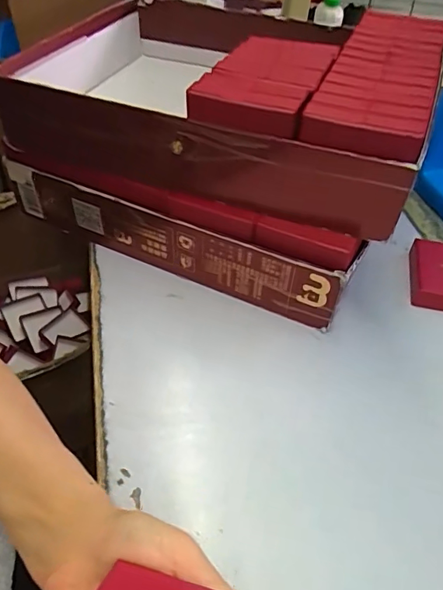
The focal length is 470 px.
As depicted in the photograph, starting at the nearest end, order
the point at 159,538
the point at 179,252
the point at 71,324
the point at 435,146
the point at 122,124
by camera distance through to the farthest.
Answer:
the point at 159,538, the point at 122,124, the point at 179,252, the point at 435,146, the point at 71,324

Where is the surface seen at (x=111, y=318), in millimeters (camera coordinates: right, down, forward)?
(-110, 24, 460)

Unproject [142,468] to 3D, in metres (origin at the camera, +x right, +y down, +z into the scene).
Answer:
(-0.061, 0.134, 0.348)

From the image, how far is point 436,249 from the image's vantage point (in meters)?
0.52

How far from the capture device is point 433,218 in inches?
24.03

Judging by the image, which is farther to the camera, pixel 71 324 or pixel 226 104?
pixel 71 324

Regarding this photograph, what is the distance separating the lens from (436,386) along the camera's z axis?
0.41 meters

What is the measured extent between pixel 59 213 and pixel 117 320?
166 millimetres

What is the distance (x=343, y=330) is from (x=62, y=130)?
0.34 metres

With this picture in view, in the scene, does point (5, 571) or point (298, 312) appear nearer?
point (5, 571)

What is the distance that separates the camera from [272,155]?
386 mm

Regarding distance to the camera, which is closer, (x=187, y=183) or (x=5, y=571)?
(x=5, y=571)

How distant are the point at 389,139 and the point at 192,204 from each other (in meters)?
0.18

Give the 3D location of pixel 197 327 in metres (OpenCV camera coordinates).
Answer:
(-0.024, 0.033, 0.466)

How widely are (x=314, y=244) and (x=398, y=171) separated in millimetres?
88

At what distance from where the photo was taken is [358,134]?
14.13 inches

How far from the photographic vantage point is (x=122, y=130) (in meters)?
0.43

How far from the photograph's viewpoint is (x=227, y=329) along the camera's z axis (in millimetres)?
465

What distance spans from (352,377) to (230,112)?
24.9 centimetres

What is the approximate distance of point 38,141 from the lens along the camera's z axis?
476 millimetres

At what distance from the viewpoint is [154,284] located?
497 millimetres

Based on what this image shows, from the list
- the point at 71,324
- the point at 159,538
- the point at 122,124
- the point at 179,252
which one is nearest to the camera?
the point at 159,538

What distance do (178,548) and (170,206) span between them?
0.31 meters
